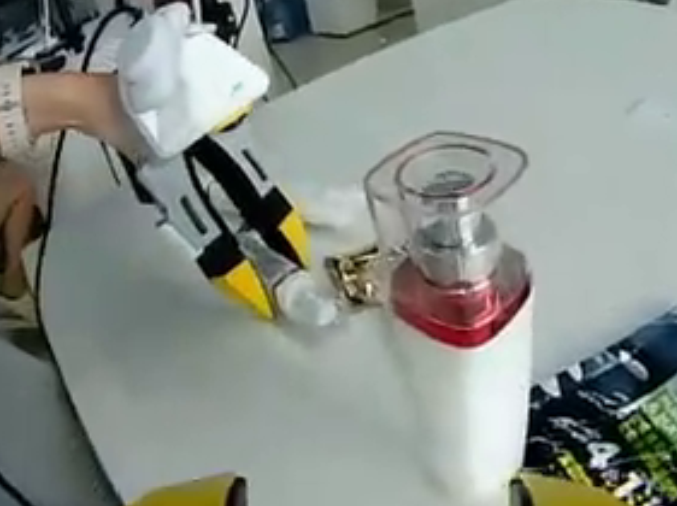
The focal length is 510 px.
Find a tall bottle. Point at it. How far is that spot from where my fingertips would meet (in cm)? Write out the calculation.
Where the fingertips would meet: at (425, 461), depth ~ 12.8 cm
Tall bottle: at (461, 285), depth ~ 14.0 cm
Ahead = object depth - fingertip depth = 14.0 - 12.8 = 1.2 cm
Right of the fingertips ~ 1.1 cm
Down from the fingertips ~ -4.7 cm
Total distance = sqrt(ahead**2 + right**2 + down**2) = sqrt(1.2**2 + 1.1**2 + (-4.7)**2) = 5.0 cm
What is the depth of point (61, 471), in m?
0.24
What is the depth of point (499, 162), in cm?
12.9
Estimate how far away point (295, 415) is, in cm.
27.5
